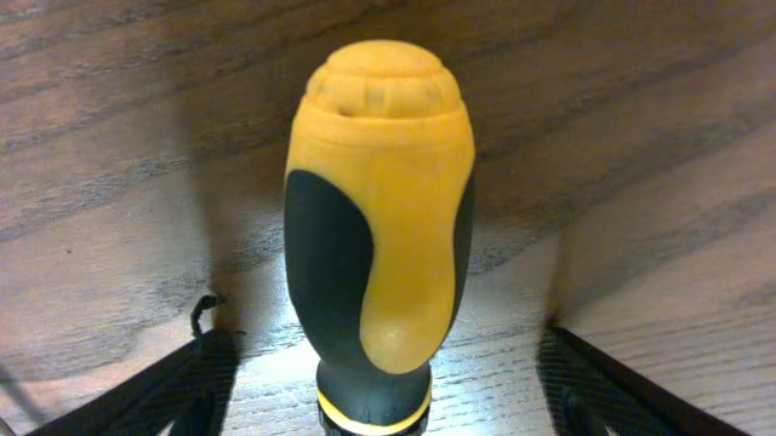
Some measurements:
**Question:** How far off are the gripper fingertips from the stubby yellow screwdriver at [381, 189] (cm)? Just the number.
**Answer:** 5.8

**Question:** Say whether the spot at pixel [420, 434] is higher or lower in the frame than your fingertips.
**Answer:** lower

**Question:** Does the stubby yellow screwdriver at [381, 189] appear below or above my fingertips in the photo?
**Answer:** above

